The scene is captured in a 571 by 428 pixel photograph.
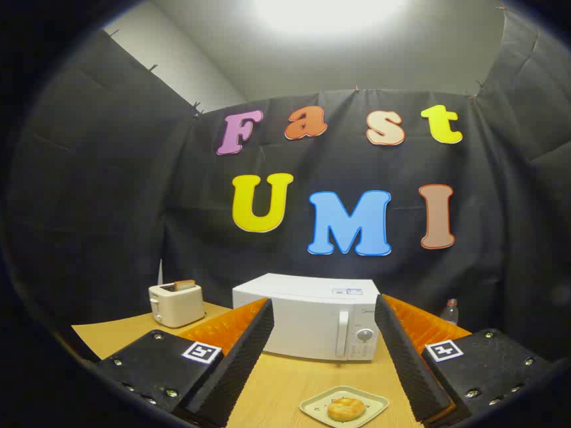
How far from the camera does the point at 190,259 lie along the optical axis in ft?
3.484

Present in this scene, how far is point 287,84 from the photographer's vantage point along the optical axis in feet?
7.159

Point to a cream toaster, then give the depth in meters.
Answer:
[176,303], 0.647 meters

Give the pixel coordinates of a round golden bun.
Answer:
(346, 409)

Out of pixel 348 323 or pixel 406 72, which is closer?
pixel 348 323

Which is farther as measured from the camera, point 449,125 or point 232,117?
point 232,117

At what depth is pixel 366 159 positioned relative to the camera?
86.8 centimetres

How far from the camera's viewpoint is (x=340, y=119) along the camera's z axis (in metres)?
0.969

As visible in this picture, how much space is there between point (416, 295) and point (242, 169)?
103.2 centimetres

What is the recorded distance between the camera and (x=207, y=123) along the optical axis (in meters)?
1.268

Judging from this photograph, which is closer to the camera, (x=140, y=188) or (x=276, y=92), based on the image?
(x=140, y=188)

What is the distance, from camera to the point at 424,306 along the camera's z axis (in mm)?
639

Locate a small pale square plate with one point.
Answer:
[372,400]

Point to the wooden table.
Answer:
[286, 384]

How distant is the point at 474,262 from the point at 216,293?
116.7 cm

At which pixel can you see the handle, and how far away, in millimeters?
(343, 334), 423 millimeters

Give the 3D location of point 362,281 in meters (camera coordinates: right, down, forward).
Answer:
(0.250, 0.263, 0.658)

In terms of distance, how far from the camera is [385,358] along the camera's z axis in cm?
43.8

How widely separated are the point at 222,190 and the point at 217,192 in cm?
3.0

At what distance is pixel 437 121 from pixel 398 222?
25.35 inches

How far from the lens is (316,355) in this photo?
0.454 meters

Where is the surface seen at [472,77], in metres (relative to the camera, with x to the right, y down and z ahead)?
(1.874, -1.739, 1.158)

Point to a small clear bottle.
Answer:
(450,311)
